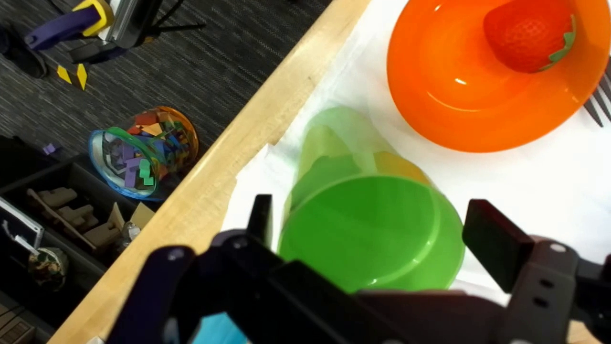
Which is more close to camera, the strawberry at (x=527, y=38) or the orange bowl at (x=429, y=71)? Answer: The strawberry
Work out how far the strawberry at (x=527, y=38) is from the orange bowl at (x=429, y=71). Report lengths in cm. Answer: Around 6.4 centimetres
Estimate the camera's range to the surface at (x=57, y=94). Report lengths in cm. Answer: Around 149.1 centimetres
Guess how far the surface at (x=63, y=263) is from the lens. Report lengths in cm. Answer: Around 122.0 centimetres
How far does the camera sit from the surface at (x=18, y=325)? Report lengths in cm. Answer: Around 118.6 centimetres
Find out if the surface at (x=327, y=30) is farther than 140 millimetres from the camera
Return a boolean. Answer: True
